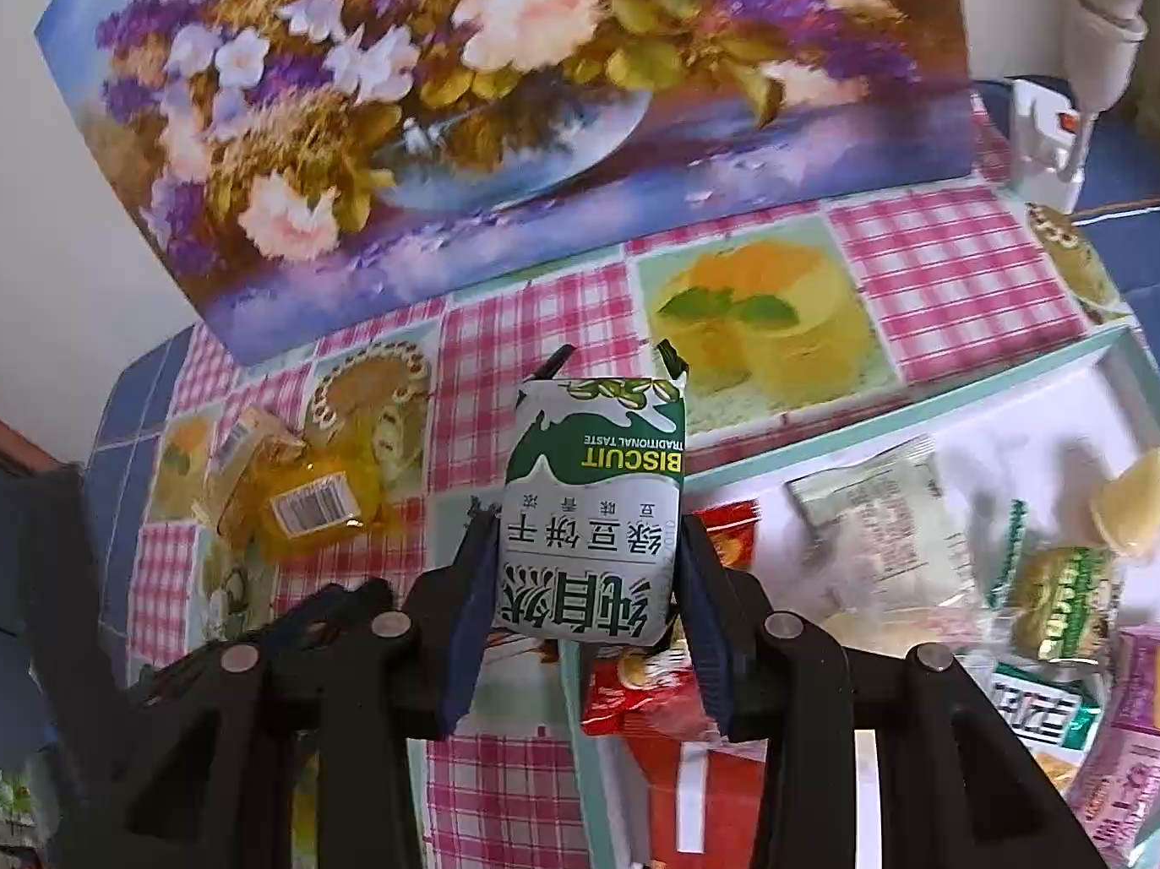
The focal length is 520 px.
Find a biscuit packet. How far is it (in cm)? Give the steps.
Pixel: (593, 513)
Edges: (579, 642), (599, 377)
Apparent span = √((599 - 579)² + (642 - 377)²) = 266 px
Physical span ≈ 6.0 cm
Distance = focal length × physical span / apparent span = 520 × 6.0 / 266 = 11.7 cm
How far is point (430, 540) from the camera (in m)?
0.252
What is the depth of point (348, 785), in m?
0.043
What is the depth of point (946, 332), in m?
0.206
